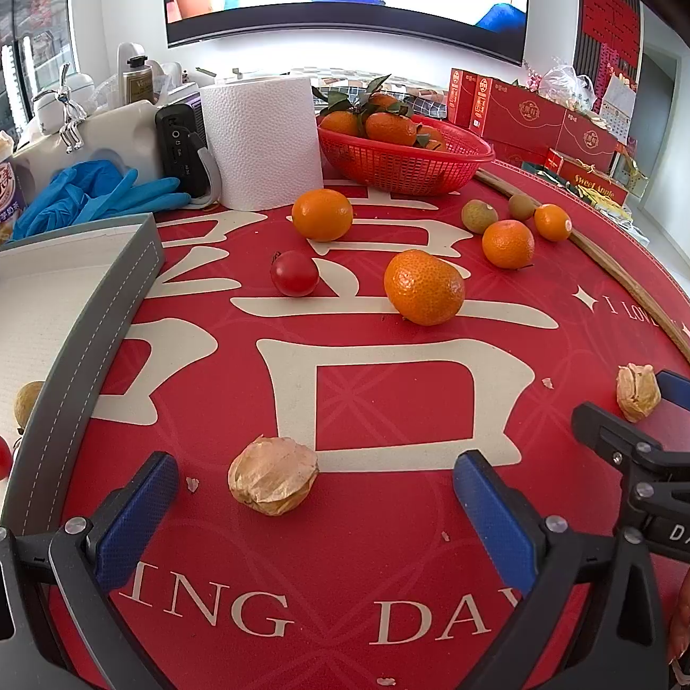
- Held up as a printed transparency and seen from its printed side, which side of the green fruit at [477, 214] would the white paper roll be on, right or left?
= left
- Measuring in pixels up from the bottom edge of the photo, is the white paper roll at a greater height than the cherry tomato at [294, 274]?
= yes
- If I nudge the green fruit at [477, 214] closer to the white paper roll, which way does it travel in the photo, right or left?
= left
